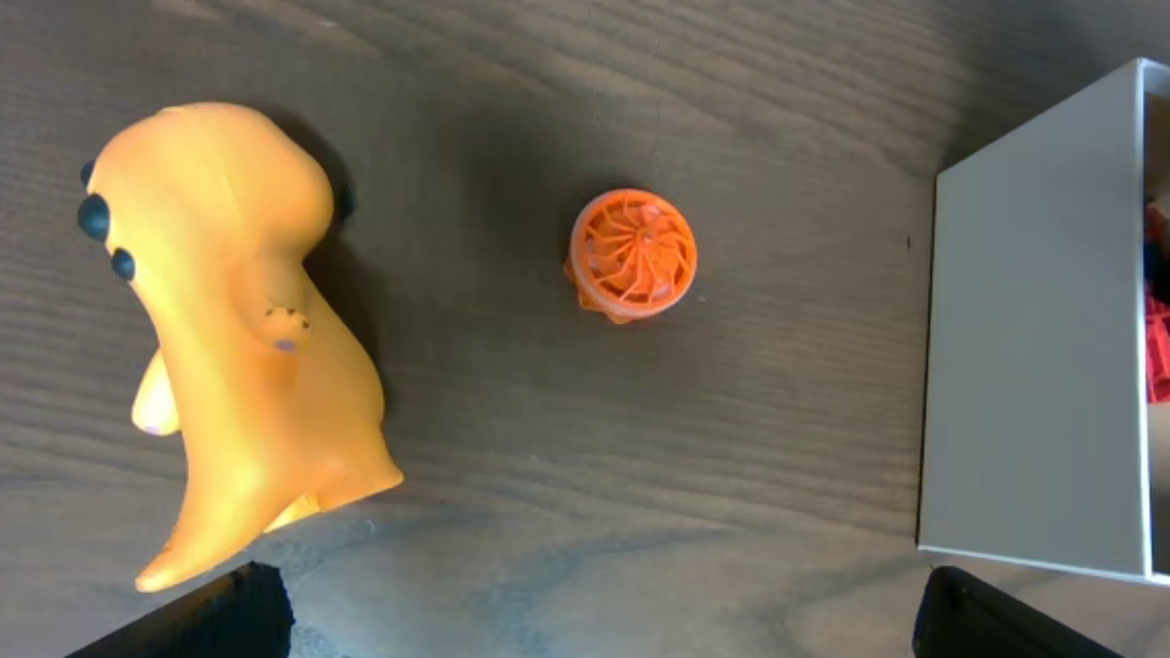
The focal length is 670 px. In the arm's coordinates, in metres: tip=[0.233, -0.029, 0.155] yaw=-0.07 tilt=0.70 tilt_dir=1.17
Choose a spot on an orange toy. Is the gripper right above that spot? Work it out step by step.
Orange toy: at (207, 203)
Going straight down, the gripper lands at: (476, 536)
Gap right in the image: about -0.088 m
Gap up in the image: about 0.098 m
Image right, in the arm's axes = (cos(yaw), sin(yaw)) = (cos(-0.07), sin(-0.07)) = (0.998, -0.070)
Image up, in the arm's axes = (-sin(yaw), cos(yaw)) = (0.070, 0.998)
Move = gap right * image right + gap up * image up = -0.088 * (0.998, -0.070) + 0.098 * (0.070, 0.998) = (-0.081, 0.104) m
Target = tip + move = (0.233, -0.029) + (-0.081, 0.104) = (0.152, 0.075) m
Length of the move = sqrt((-0.081)^2 + 0.104^2) = 0.132 m
Lined up (within 0.02 m)? 0.132 >= 0.02, so no
